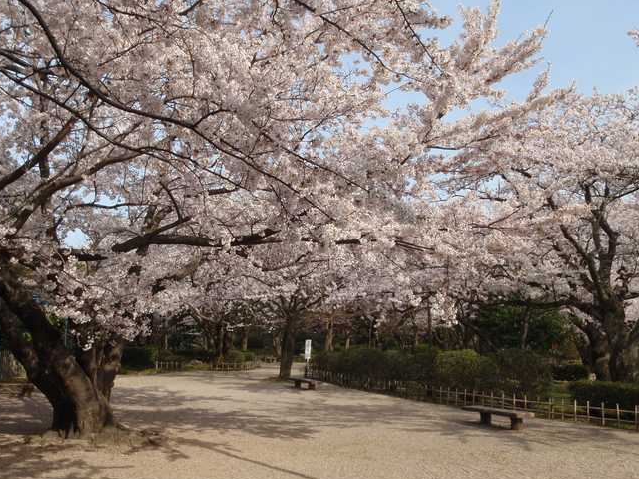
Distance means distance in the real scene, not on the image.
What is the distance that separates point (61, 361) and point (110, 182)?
3.16m

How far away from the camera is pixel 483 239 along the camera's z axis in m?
7.89

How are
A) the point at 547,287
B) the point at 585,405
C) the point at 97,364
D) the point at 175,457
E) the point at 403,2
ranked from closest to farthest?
1. the point at 403,2
2. the point at 175,457
3. the point at 97,364
4. the point at 585,405
5. the point at 547,287

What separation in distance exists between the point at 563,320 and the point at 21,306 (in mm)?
21105

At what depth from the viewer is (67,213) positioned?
10.7m

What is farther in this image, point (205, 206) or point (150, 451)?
point (150, 451)

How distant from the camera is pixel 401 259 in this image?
790 centimetres

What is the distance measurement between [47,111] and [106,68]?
302 cm

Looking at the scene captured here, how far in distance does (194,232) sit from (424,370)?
10.7 m

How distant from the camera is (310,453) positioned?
8.83 m

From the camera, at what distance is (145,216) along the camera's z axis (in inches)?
421

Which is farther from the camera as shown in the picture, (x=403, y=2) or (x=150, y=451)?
(x=150, y=451)

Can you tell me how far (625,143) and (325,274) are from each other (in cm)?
913

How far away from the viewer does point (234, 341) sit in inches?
1693

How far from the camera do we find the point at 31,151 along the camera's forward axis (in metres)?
9.02

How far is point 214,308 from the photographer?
2556cm

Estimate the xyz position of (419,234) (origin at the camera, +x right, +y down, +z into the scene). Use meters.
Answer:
(1.17, -0.06, 6.87)

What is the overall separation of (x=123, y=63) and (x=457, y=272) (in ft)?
20.5

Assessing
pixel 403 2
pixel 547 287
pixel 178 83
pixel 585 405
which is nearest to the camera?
pixel 403 2

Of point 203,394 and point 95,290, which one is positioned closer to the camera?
point 95,290

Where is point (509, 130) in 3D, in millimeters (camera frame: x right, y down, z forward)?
(2229, -1281, 6939)

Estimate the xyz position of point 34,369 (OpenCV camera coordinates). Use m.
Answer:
(-4.37, 2.00, 8.80)

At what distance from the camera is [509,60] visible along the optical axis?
6.55m
